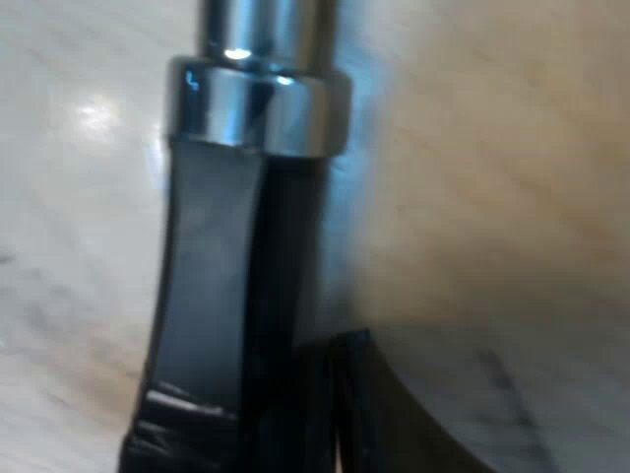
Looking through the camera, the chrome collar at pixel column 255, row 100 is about 3.2 inches away.
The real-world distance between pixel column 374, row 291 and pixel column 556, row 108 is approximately 1.7 inches.
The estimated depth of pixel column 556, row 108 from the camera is 3.8 inches.
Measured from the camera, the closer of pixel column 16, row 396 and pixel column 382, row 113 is pixel column 382, row 113.
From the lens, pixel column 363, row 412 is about 3.2 inches away.
